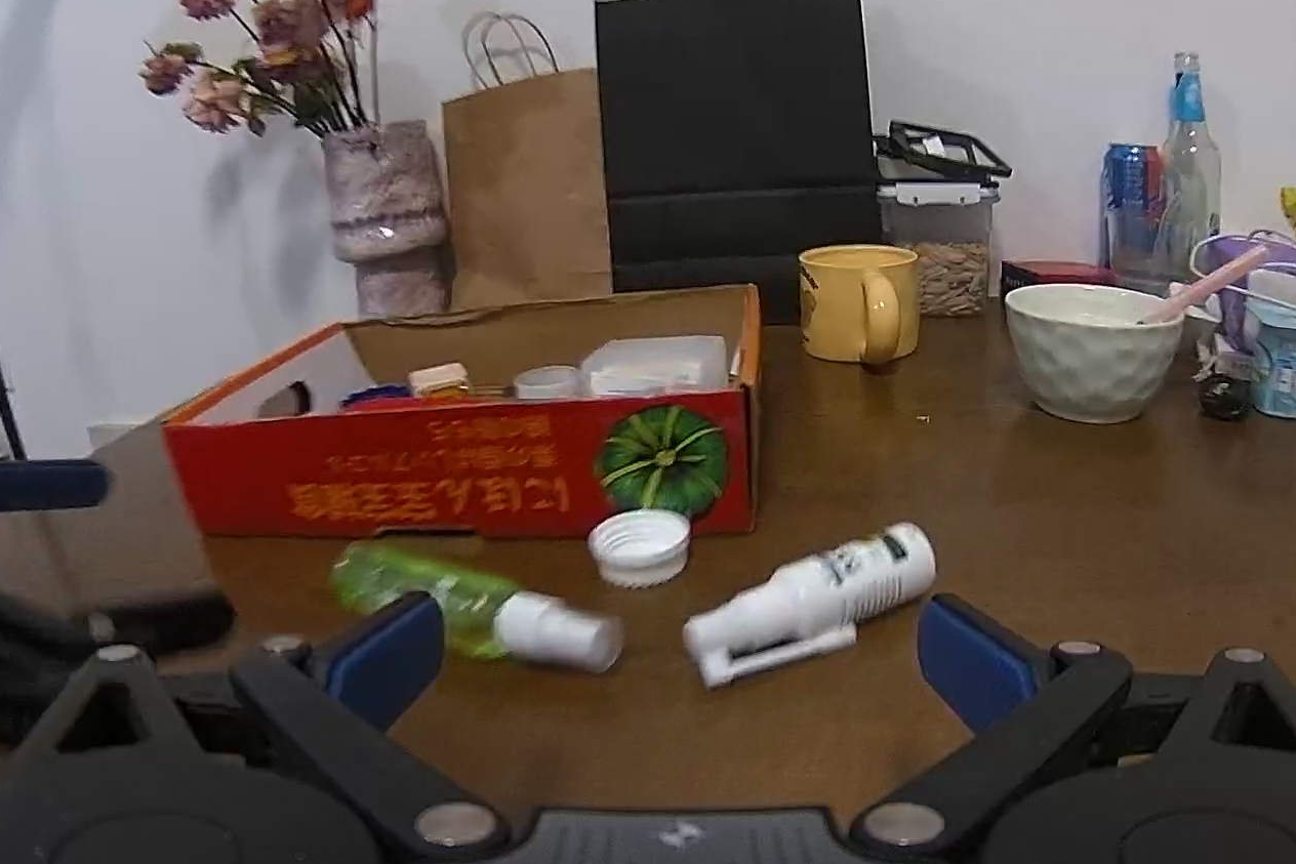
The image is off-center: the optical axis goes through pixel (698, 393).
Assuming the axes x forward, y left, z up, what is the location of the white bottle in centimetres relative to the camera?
(25.5, -4.3, -6.4)

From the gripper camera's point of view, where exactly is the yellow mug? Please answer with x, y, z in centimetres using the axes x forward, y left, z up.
(54.1, -12.7, 9.2)

